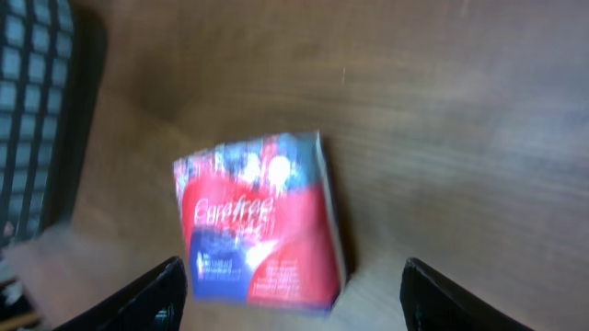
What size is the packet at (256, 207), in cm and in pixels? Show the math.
True size ≈ 11.7 cm
Edges: (245, 141), (273, 306)
Size in the image = √((273 - 245)² + (306 - 141)²) = 167 px
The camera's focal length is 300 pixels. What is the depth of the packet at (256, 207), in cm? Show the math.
Distance from the camera = focal length · true size / size in the image = 300 · 11.7 / 167 = 21.0 cm
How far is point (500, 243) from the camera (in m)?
0.186
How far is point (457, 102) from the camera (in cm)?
19.7
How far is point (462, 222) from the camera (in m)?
0.196
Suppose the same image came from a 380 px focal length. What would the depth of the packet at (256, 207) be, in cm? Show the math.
Distance from the camera = focal length · true size / size in the image = 380 · 11.7 / 167 = 26.6 cm
